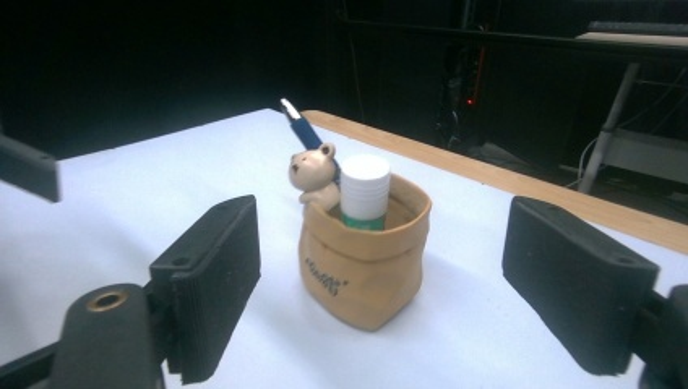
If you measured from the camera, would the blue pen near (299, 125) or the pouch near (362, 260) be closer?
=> The pouch
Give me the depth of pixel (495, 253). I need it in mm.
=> 285 millimeters
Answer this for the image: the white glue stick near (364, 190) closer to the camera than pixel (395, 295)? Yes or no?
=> Yes
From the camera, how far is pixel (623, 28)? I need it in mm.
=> 1084 millimeters
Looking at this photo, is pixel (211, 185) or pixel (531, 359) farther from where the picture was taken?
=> Pixel (211, 185)
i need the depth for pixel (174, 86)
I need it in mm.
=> 1013 millimeters
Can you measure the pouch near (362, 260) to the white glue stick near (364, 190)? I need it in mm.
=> 40 millimeters
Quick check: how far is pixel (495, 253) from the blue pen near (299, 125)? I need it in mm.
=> 188 millimeters
